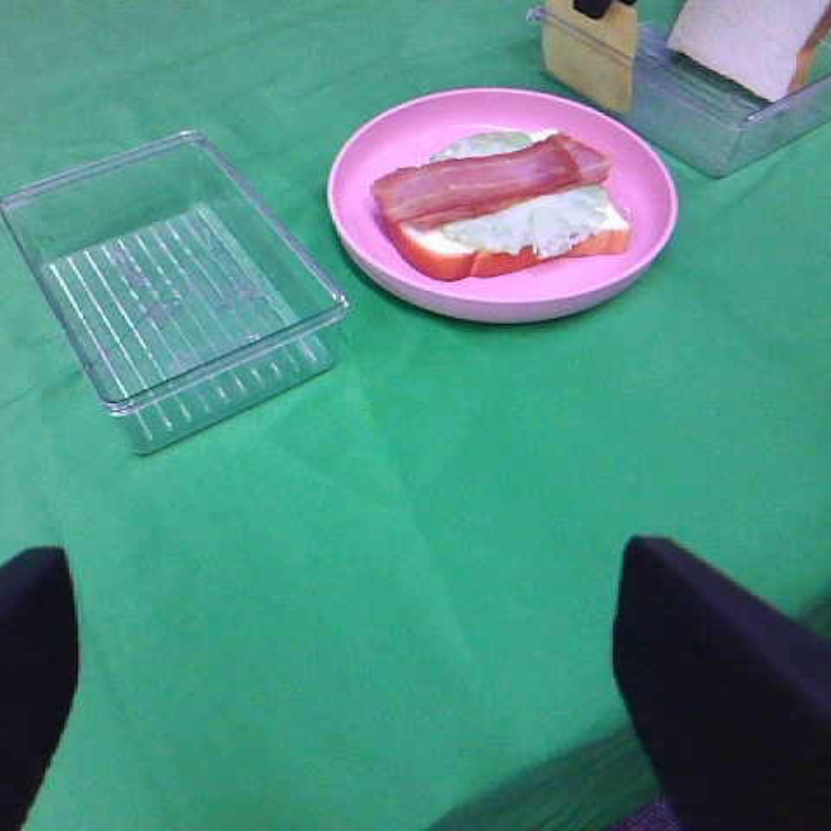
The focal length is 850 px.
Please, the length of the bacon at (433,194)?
about 5.8 in
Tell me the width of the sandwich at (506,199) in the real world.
about 5.4 in
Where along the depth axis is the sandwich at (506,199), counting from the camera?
about 20.4 in
